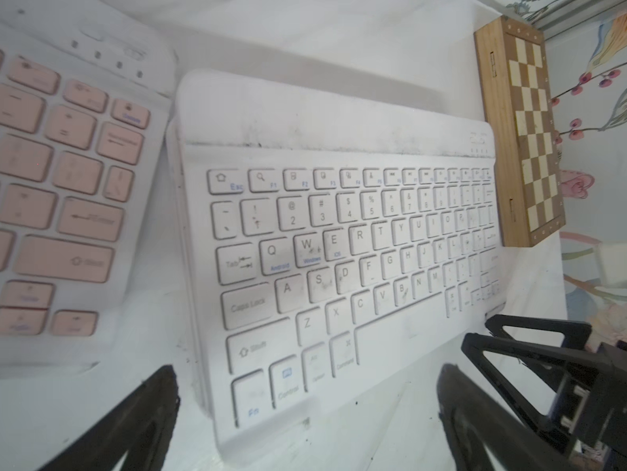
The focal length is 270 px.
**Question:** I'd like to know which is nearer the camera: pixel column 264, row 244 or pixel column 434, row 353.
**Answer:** That would be pixel column 264, row 244.

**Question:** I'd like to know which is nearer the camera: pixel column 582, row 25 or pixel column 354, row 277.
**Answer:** That would be pixel column 354, row 277.

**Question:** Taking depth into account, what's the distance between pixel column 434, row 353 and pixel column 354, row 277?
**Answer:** Close to 0.162 m.

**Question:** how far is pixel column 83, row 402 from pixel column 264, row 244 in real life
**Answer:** Estimated: 0.100 m.

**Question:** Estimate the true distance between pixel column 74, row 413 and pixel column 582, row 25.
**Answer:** 0.739 m

